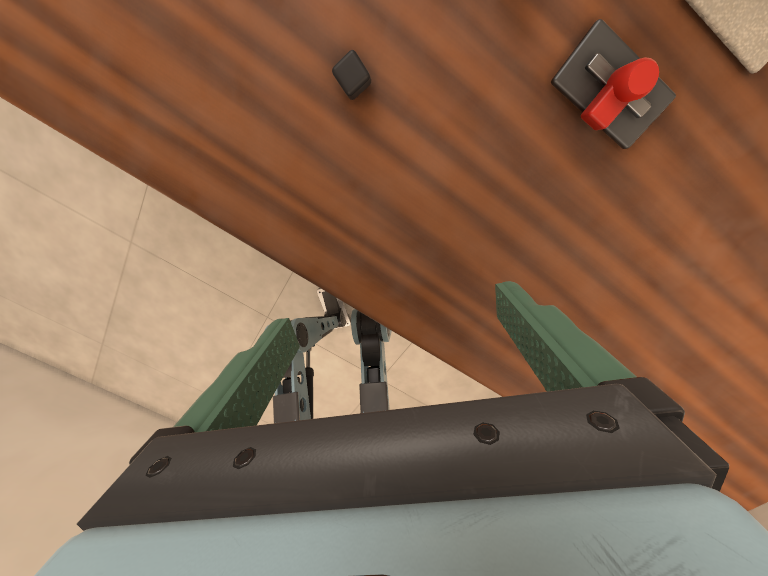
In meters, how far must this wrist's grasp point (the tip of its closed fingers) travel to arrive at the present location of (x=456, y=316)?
0.219

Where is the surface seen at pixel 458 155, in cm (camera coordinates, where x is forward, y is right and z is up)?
(27.9, 7.5, 13.3)

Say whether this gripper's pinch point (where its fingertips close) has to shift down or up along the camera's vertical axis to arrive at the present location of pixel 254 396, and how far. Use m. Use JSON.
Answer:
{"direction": "down", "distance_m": 0.028}

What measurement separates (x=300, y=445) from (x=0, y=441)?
1954mm

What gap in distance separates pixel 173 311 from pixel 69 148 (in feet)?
2.220

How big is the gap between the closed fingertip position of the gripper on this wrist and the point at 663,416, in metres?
0.108

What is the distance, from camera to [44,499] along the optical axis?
1.074m

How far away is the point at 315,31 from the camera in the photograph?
0.246 m

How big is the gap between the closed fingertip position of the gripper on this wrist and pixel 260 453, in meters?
0.099

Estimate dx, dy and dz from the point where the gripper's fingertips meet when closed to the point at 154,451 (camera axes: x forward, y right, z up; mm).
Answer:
(-86, -58, -23)

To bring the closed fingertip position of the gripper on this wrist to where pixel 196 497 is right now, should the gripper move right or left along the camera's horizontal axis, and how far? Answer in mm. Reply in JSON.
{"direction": "left", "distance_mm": 40}

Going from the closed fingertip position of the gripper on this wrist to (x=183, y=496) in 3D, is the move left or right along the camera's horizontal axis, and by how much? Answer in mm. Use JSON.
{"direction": "left", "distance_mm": 43}

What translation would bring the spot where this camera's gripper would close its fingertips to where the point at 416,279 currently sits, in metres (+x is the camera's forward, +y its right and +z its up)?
(0.183, 0.035, 0.026)

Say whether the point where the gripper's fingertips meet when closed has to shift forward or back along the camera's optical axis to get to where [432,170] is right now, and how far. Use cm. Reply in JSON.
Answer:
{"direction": "forward", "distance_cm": 13.4}

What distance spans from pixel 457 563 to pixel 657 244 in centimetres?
40.4

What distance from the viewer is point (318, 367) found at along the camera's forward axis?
1329 mm

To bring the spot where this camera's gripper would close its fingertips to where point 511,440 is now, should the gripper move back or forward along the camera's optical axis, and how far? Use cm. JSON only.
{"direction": "back", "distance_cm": 10.1}

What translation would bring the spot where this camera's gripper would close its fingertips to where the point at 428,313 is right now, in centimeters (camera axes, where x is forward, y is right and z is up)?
(20.0, 5.3, -1.6)

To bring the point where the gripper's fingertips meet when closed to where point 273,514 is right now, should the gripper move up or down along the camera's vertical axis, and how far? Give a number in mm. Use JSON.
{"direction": "down", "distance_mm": 24}

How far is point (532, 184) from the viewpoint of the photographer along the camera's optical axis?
287 millimetres
